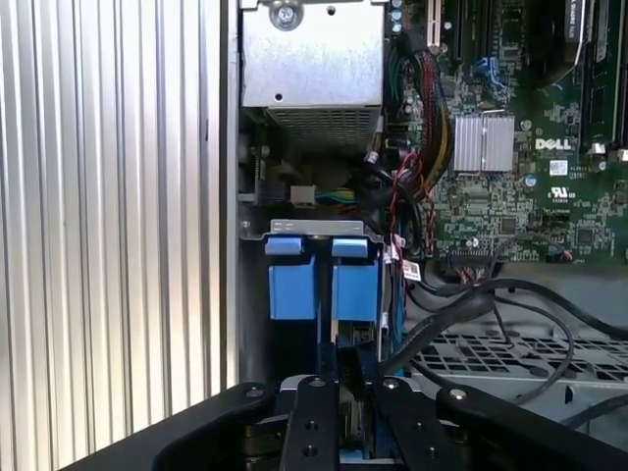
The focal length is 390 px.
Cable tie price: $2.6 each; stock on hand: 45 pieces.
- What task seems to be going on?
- Working inside an open desktop computer
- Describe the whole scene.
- A black gripper reaches into an open computer case, near a part with two bright blue tabs. A silver metal box sits at the top, with bundled cables and a green circuit board to the right. A ridged, shiny metallic surface fills the left side.
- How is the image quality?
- Slightly soft, with bright glare on the left
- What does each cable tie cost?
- Each cable tie costs $2.6.
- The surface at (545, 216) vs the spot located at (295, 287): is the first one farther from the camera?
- Yes
